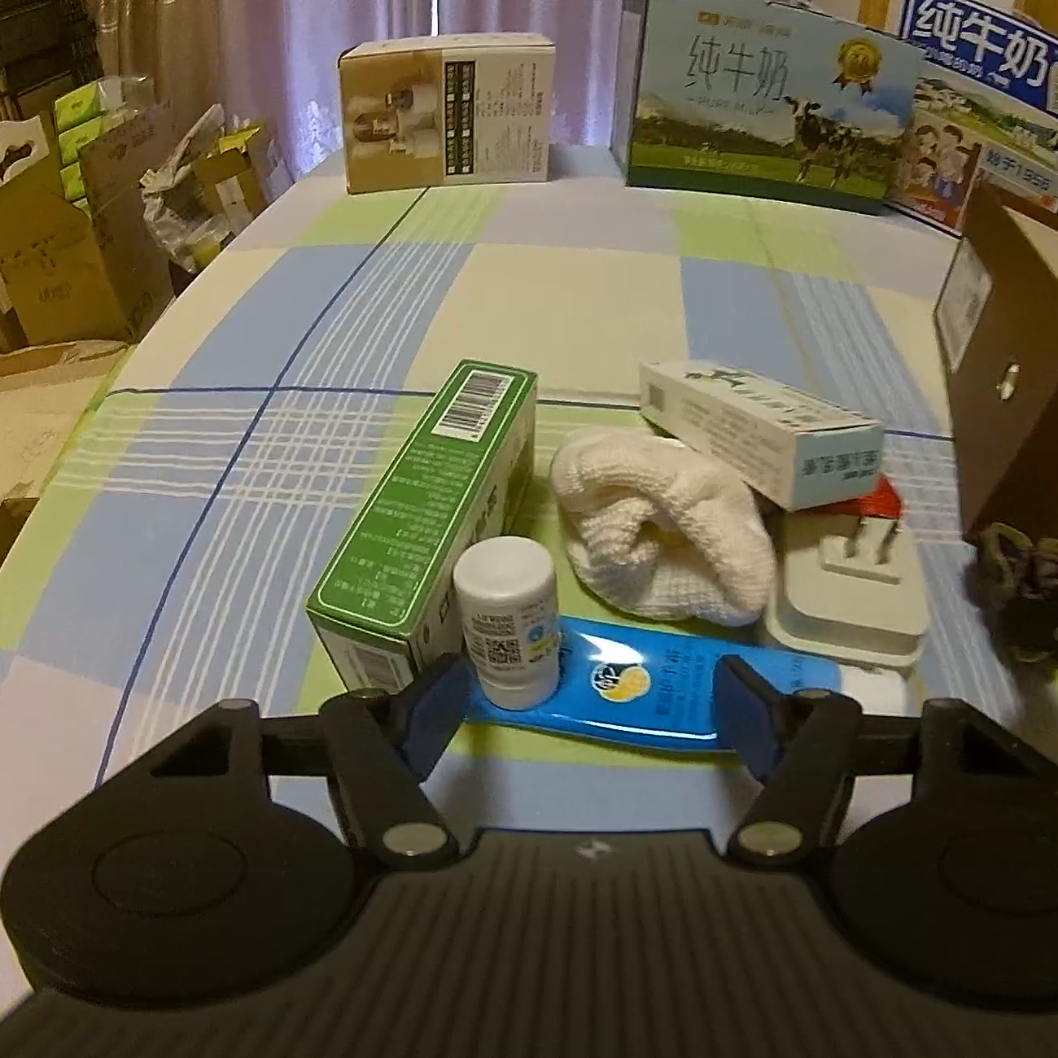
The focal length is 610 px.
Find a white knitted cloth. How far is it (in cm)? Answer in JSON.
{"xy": [666, 538], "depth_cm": 19.5}
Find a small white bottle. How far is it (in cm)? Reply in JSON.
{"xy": [504, 578], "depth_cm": 15.6}
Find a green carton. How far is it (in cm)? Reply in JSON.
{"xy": [382, 608], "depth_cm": 14.2}
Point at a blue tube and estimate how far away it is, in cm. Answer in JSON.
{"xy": [635, 688], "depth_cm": 18.4}
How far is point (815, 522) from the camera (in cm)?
20.8
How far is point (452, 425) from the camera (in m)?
0.189
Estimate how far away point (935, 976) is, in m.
0.036
